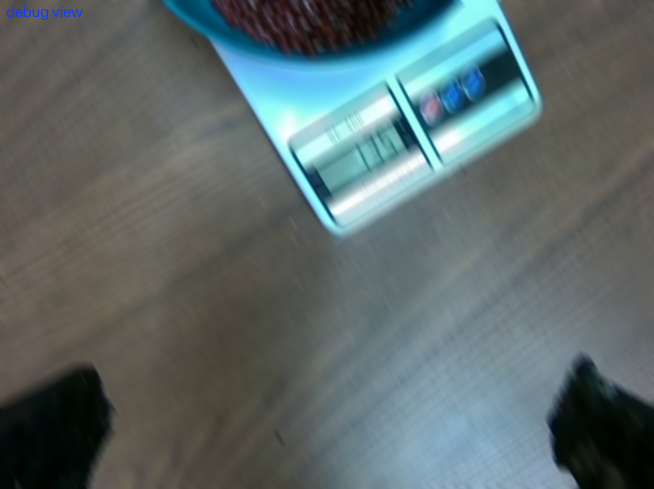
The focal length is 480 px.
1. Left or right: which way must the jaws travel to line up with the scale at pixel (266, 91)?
left
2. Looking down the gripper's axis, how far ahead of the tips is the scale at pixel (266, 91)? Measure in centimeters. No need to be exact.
21 centimeters
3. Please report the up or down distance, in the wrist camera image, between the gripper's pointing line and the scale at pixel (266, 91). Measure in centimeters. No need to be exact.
2 centimeters up
